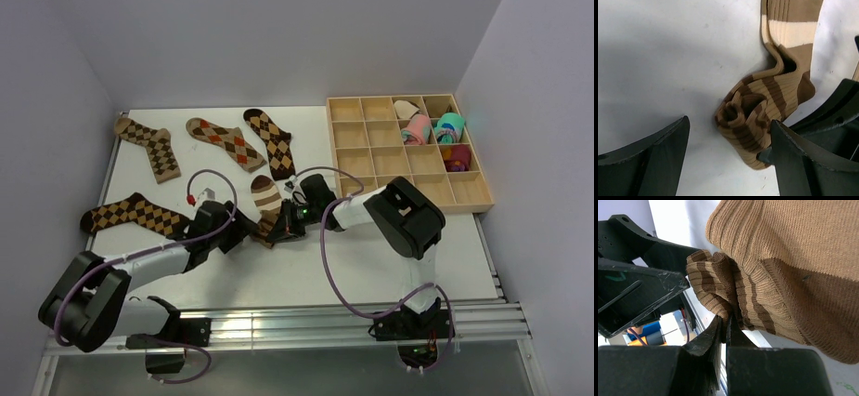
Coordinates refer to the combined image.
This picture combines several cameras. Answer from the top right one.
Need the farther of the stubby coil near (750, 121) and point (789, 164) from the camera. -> stubby coil near (750, 121)
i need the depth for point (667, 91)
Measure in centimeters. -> 13.9
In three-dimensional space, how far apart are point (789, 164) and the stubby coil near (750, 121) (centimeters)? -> 6.4
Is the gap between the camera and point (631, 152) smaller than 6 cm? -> no
